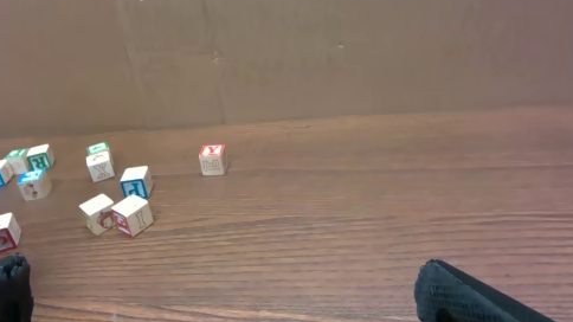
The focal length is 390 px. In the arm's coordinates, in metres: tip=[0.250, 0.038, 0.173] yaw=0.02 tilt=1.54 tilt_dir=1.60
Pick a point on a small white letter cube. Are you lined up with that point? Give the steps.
Small white letter cube: at (96, 207)
Where the gripper would land, going straight down: below the picture
Gap right in the picture ≈ -0.182 m
Gap up in the picture ≈ 0.277 m
Picture right, in the arm's axes = (cos(yaw), sin(yaw)) = (cos(0.02), sin(0.02)) = (1.000, 0.020)
Picture up, in the arm's axes = (-sin(yaw), cos(yaw)) = (-0.020, 1.000)
Move = gap right × picture right + gap up × picture up = -0.182 × (1.000, 0.020) + 0.277 × (-0.020, 1.000) = (-0.188, 0.273) m
Goal = tip + move = (0.250, 0.038) + (-0.188, 0.273) = (0.062, 0.311) m
Length of the move = √((-0.188)² + 0.273²) = 0.331 m
Lined up (within 0.02 m)? 0.331 ≥ 0.02, so no
